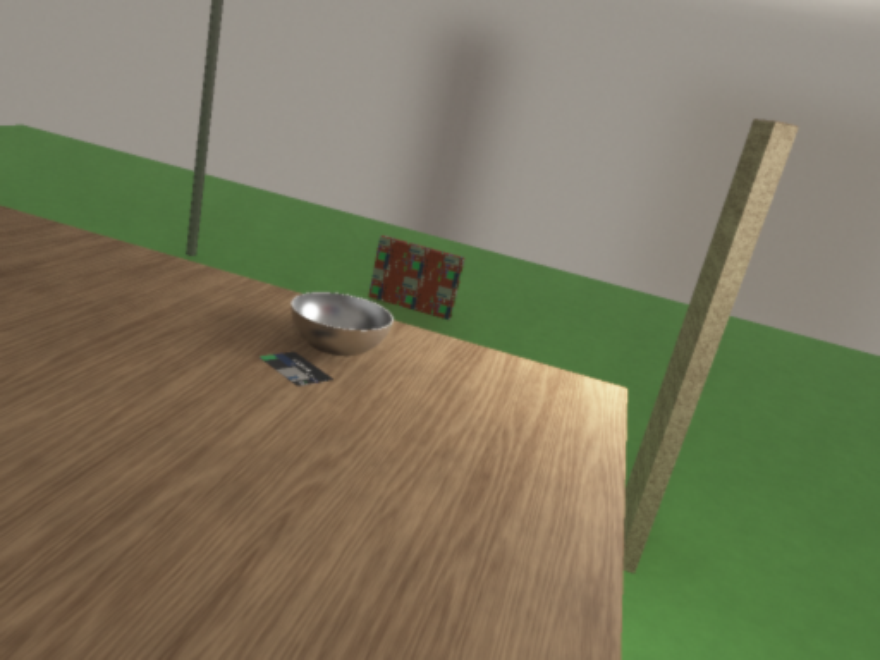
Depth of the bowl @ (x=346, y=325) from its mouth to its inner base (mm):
44
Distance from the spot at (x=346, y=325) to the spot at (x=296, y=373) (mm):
177
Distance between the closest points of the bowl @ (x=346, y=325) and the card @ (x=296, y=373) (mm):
23
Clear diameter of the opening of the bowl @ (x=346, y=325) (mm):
134
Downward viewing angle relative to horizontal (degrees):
19
